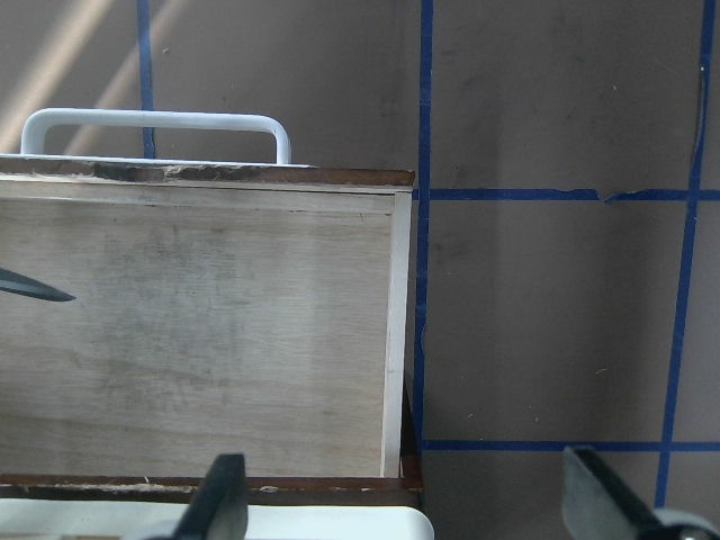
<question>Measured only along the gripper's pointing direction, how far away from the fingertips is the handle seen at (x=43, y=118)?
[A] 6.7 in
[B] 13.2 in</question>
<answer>[A]</answer>
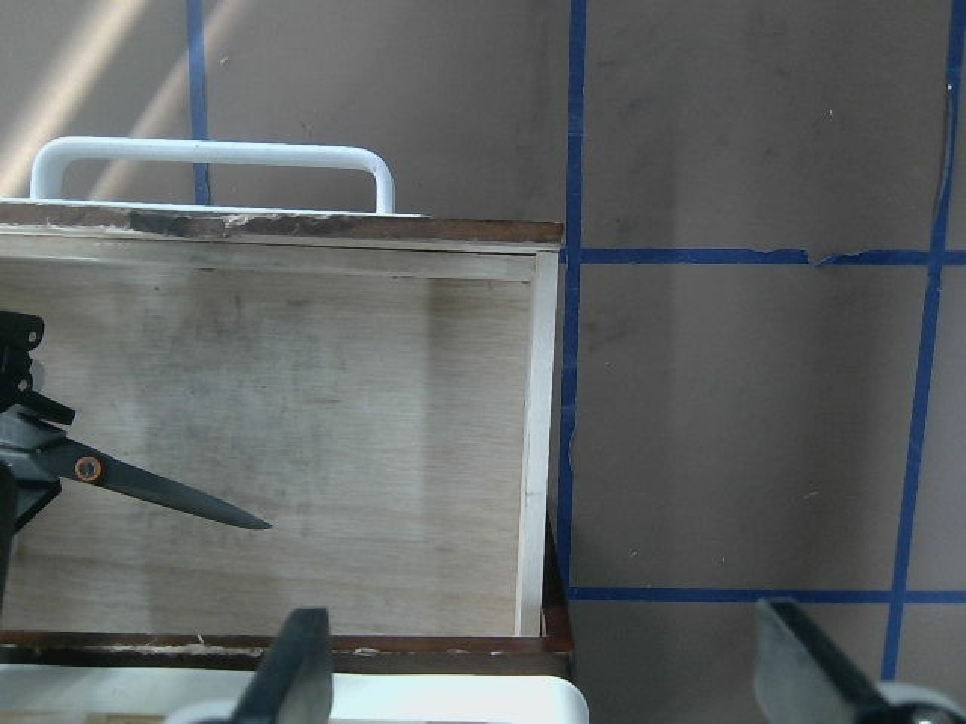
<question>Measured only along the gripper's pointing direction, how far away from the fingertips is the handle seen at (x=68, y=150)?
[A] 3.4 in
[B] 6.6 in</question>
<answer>[B]</answer>
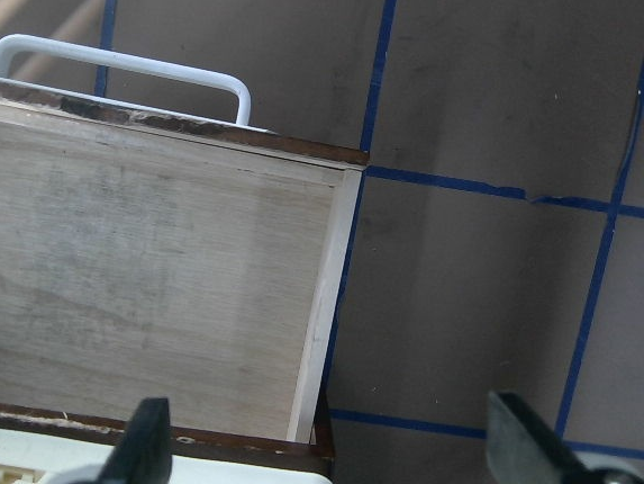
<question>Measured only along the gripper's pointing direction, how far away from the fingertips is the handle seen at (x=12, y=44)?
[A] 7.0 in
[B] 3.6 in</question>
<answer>[A]</answer>
